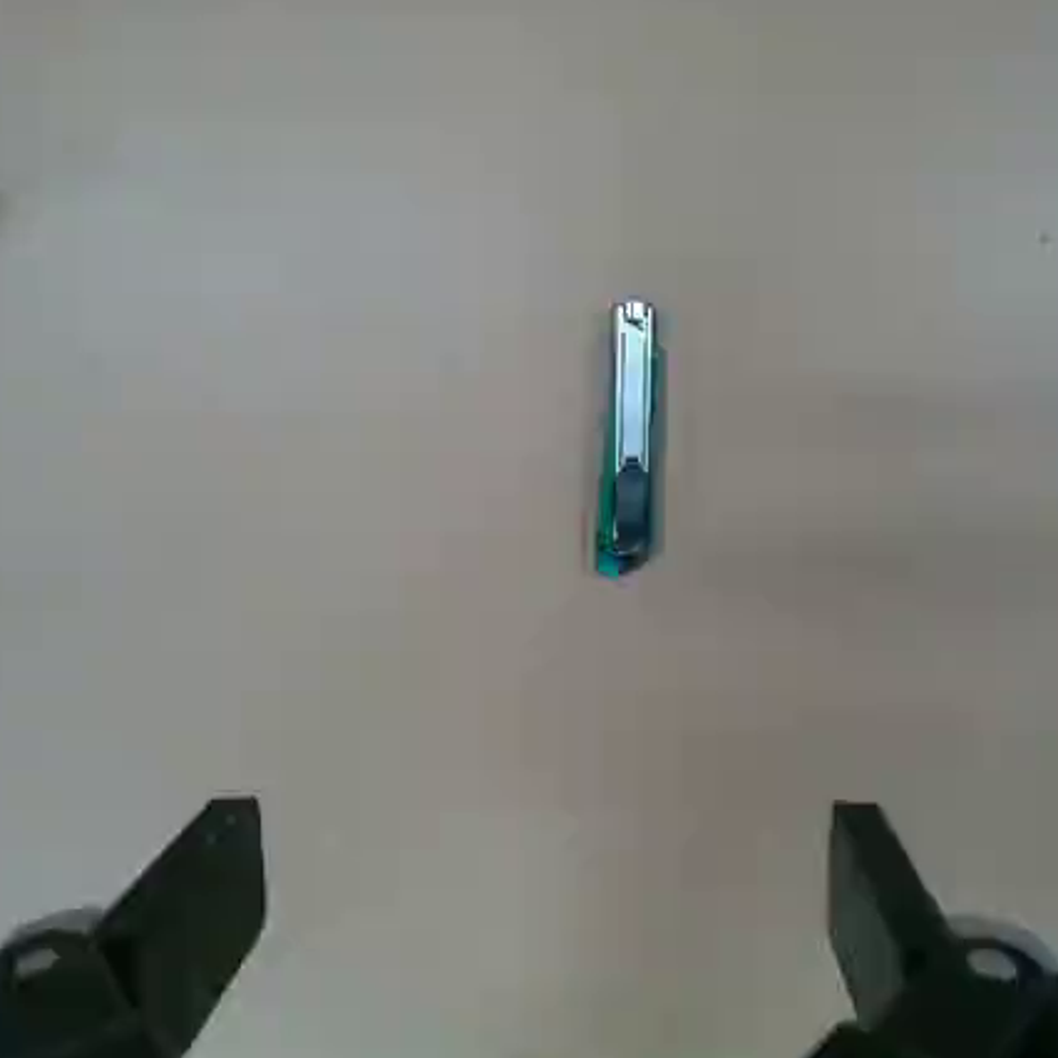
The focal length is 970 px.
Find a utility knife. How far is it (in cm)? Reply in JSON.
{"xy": [629, 440], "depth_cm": 60.0}
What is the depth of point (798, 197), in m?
0.58
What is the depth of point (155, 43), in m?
0.56
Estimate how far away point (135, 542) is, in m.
0.62
